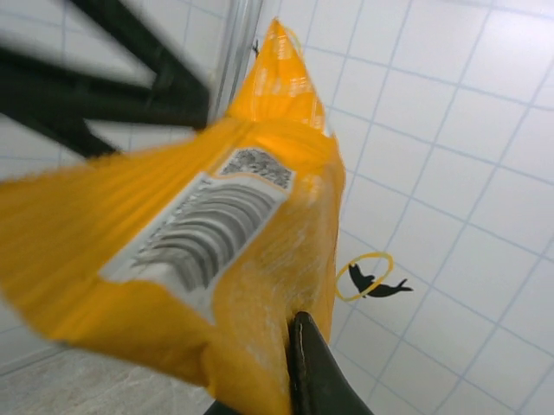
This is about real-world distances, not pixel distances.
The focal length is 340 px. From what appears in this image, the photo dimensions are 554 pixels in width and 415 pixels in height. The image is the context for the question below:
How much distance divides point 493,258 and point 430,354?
15.3 cm

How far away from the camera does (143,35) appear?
0.083 meters

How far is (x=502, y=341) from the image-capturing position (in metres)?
0.388

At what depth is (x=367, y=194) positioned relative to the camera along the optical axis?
467 mm

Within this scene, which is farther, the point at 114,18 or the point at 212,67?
the point at 212,67

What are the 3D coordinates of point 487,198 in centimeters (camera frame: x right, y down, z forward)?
(23.6, -1.1, 38.2)

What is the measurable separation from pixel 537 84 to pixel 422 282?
25.4 cm

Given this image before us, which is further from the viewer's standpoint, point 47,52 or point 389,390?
point 389,390

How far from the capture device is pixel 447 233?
0.411m

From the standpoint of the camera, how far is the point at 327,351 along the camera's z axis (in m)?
0.070

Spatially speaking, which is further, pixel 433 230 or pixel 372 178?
pixel 372 178

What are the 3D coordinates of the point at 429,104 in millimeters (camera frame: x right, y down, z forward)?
(180, -126, 406)

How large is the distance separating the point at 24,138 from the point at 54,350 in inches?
13.13

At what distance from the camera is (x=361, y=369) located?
0.504 metres

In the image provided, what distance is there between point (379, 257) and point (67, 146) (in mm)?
416

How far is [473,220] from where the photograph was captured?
1.287ft

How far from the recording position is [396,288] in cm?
45.7
